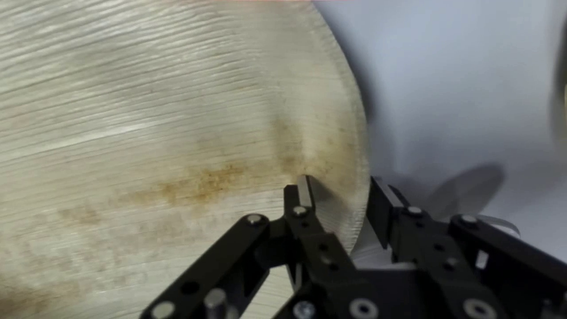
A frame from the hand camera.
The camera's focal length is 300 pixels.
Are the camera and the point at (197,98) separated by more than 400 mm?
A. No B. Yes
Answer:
A
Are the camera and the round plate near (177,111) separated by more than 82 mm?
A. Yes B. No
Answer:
A
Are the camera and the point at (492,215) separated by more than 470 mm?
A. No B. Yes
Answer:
A
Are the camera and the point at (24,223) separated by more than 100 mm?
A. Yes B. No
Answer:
A
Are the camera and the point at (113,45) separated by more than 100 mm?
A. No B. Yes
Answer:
B
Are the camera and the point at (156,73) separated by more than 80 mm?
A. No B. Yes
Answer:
B
